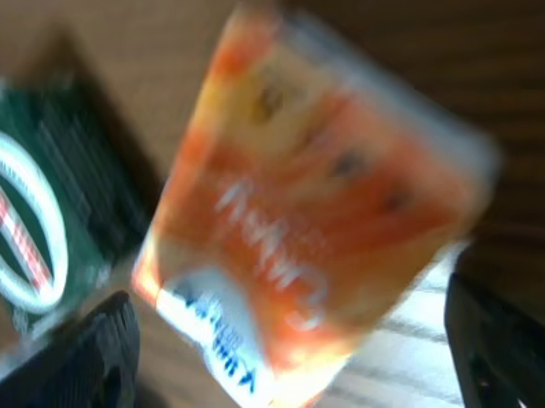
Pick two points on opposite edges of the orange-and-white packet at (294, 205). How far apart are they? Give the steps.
Real span: about 7.0 cm
Endpoints: (199, 347), (384, 72)
Span in pixels = sqrt((384 - 199)^2 + (347 - 72)^2) = 331 px
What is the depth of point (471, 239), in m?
0.09
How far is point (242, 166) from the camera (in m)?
0.08
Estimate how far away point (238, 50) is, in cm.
7.6
